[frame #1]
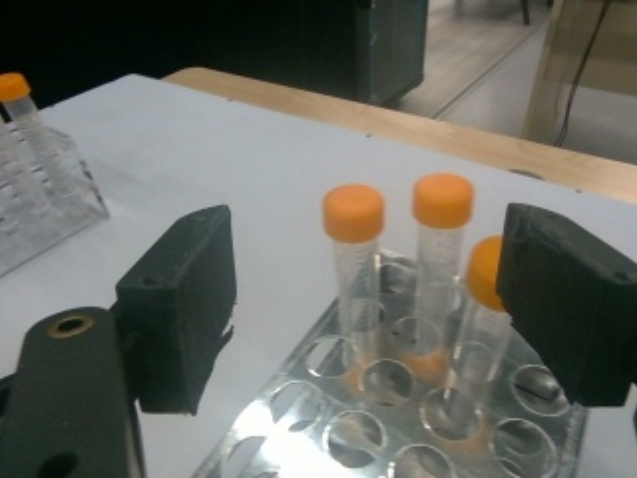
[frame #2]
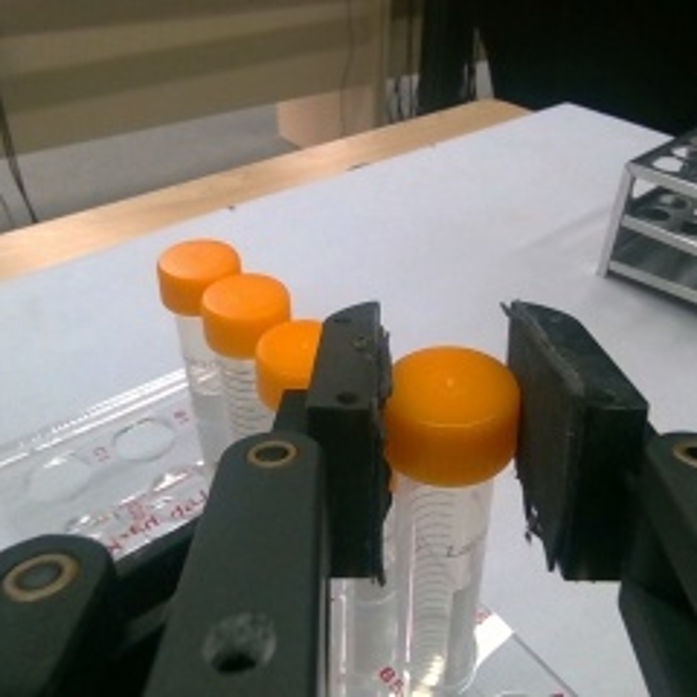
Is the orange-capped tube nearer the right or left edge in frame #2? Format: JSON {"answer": "right"}
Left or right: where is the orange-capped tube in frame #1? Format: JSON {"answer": "right"}
